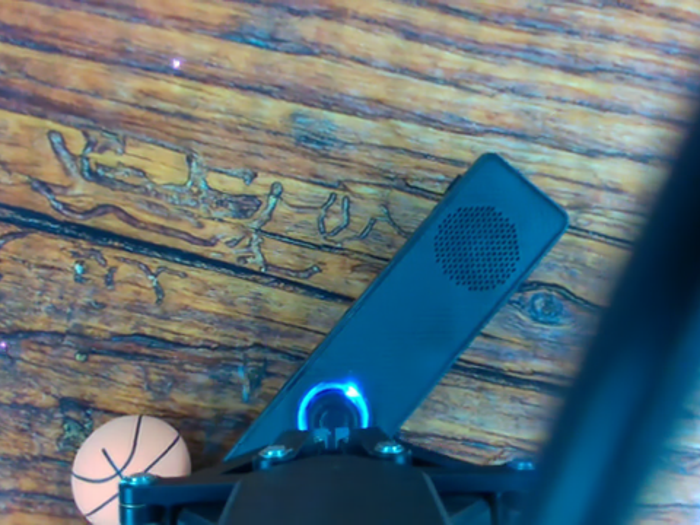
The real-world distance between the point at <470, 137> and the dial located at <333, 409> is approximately 7.1 inches.
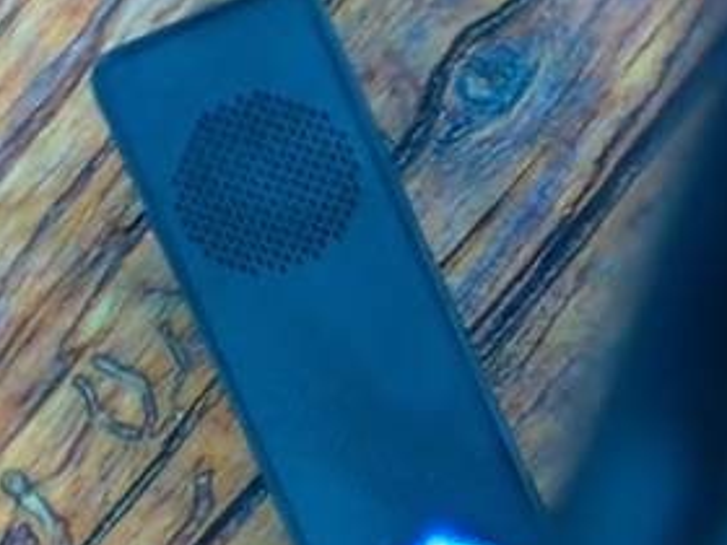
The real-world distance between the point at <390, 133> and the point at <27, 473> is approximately 5.6 inches.
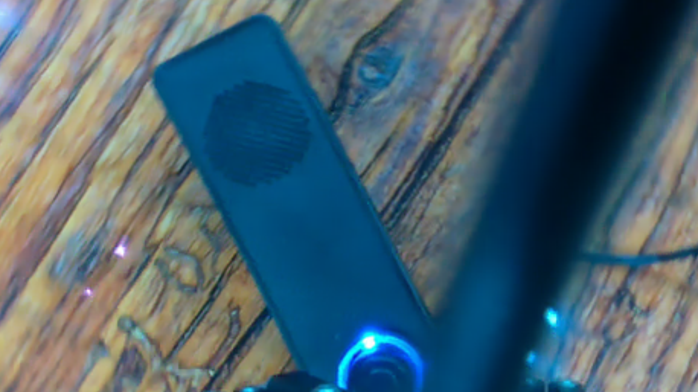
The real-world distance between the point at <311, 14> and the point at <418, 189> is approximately 4.0 inches.
